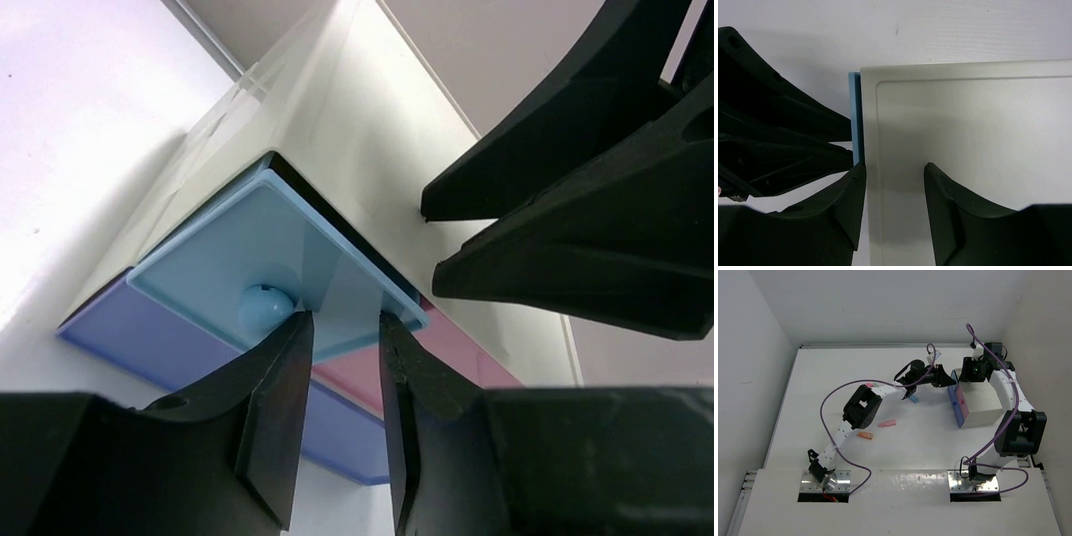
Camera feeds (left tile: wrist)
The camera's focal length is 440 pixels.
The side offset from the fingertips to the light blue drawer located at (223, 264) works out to 3.5cm left.
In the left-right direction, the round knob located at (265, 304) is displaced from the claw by 2.3cm left.
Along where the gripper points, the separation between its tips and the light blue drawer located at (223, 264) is 0.5cm.
